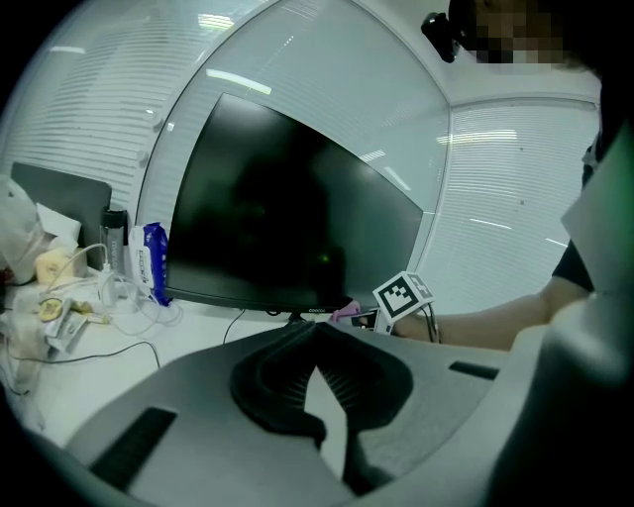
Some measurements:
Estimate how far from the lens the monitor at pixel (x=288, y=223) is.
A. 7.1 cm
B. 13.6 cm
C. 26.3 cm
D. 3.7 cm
C

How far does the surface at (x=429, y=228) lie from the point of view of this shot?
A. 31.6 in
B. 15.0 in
A

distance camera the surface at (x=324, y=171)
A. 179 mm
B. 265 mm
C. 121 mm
B

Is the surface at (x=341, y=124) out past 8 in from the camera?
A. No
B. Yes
B

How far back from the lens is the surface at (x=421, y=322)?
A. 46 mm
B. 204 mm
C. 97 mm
B

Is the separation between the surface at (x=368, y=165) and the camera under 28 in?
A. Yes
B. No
A

